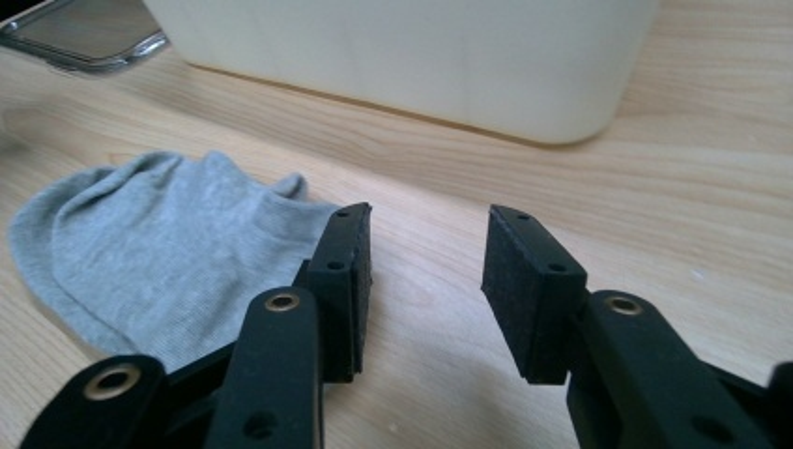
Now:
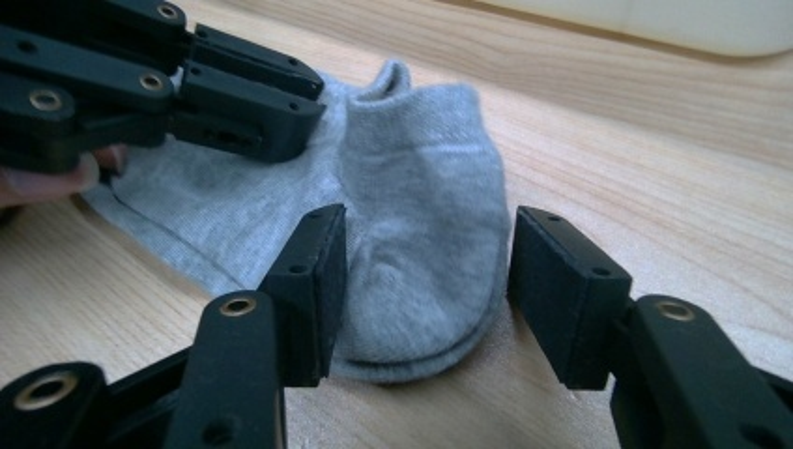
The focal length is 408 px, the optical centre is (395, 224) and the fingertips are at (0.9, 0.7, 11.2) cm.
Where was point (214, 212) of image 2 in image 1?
[126, 292]
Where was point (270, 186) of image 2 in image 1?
[174, 264]
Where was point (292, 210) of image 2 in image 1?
[188, 278]
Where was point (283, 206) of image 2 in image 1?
[183, 277]
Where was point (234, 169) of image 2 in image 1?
[153, 253]
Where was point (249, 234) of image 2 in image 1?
[153, 305]
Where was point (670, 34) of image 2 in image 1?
[501, 127]
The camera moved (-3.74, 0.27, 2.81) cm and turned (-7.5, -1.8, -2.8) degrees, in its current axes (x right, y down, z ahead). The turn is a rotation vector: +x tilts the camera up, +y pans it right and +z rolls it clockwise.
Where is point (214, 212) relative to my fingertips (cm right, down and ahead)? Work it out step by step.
Match in image 1: (126, 292)
Lens distortion: small
With the camera's turn undone = (126, 292) rotated by (7.5, 1.8, 2.8) degrees = (145, 225)
Shift in x = 145 - 214 = -69 px
Pixels from centre = 145 - 395 = -250 px
Depth = (focal length * move right - pixels from centre * move ahead) / shift = (408 * (-3.74) - (-250) * 2.81) / (-69) = (-1525.92 - (-702.5)) / (-69) = -823.42 / (-69) = 11.9 cm
Right of the camera = (x - centre x) * depth / focal length = (214 - 395) * 11.9 / 408 = -5.3 cm
Down from the camera = (y - centre y) * depth / focal length = (212 - 224) * 11.9 / 408 = -0.4 cm
From the fingertips = (right, down, depth) - fingertips = (-5.3, -0.4, 11.9) - (0.9, 0.7, 11.2) = (-6.2, -1.1, 0.7) cm
Between the fingers? no
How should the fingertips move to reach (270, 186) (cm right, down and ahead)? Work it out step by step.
Match in image 1: (174, 264)
Lens distortion: small
With the camera's turn undone = (174, 264) rotated by (7.5, 1.8, 2.8) degrees = (190, 200)
Shift in x = 190 - 270 = -80 px
Pixels from centre = 190 - 395 = -205 px
Depth = (focal length * move right - pixels from centre * move ahead) / shift = (408 * (-3.74) - (-205) * 2.81) / (-80) = (-1525.92 - (-576.05)) / (-80) = -949.87 / (-80) = 11.9 cm
Right of the camera = (x - centre x) * depth / focal length = (270 - 395) * 11.9 / 408 = -3.6 cm
Down from the camera = (y - centre y) * depth / focal length = (186 - 224) * 11.9 / 408 = -1.1 cm
From the fingertips = (right, down, depth) - fingertips = (-3.6, -1.1, 11.9) - (0.9, 0.7, 11.2) = (-4.5, -1.8, 0.7) cm
Between the fingers? maybe
